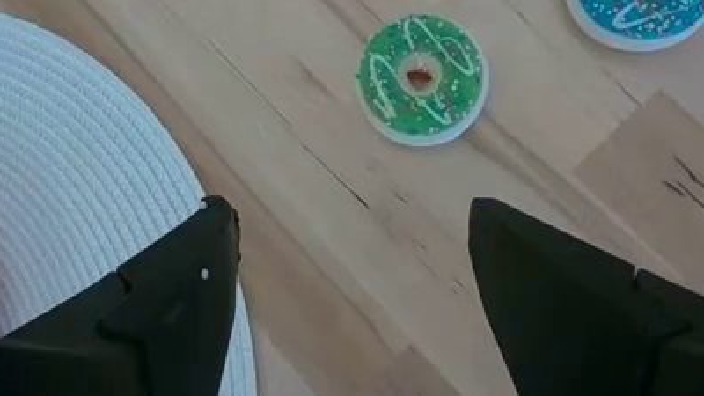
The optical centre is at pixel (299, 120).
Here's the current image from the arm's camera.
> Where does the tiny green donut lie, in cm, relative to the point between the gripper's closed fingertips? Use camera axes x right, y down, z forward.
3.6, -3.5, 10.4
